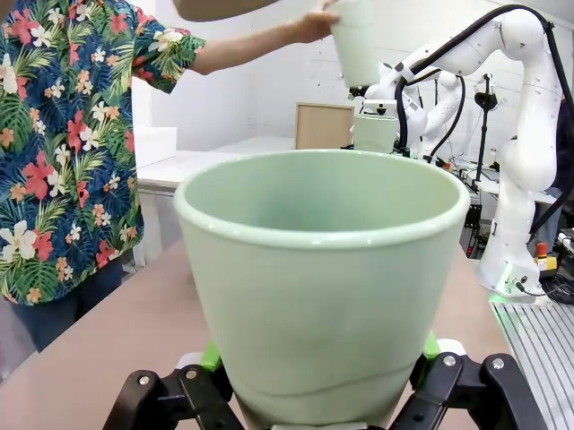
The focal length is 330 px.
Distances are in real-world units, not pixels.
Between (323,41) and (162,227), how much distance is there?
8.520 ft

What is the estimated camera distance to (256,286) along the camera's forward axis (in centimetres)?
6.3

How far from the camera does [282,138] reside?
331.6 centimetres

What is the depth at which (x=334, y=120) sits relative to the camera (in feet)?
7.231

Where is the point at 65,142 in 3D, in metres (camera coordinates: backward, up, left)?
(-0.453, 0.132, 0.380)

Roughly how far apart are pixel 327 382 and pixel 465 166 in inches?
108.72

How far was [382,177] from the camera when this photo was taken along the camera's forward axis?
0.359ft

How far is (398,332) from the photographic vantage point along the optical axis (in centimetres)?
7.1

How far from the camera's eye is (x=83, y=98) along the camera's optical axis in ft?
1.520

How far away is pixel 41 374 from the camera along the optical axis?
0.898 feet

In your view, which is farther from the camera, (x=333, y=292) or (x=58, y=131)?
(x=58, y=131)

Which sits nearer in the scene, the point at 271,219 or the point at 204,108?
the point at 271,219

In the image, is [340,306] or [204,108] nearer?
[340,306]

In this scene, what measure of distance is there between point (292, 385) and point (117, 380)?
1.057 feet

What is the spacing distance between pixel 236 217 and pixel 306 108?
225.4cm

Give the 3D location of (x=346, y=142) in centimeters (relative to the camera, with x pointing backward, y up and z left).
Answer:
(-224.9, 55.2, -41.8)

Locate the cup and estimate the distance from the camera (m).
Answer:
(324, 278), 0.059 m

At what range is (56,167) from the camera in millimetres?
450
